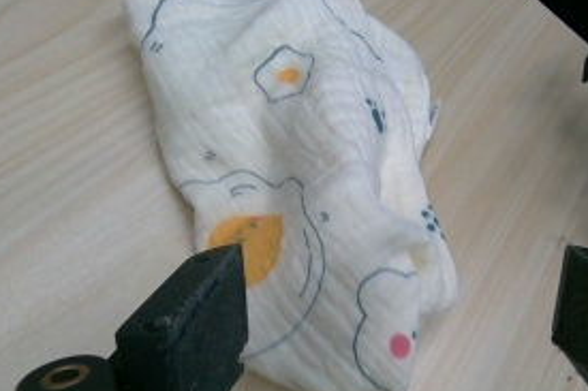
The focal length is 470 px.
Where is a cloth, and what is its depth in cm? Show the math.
Location: (289, 92)
Edges: (194, 212), (420, 154)
Size in the image = √((420 - 194)² + (212 - 154)²) = 233 px
Real size ≈ 10.2 cm
Distance = focal length × real size / size in the image = 470 × 10.2 / 233 = 20.6 cm
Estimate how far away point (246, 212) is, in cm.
18.4
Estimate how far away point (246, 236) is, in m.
0.174
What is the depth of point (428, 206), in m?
0.202
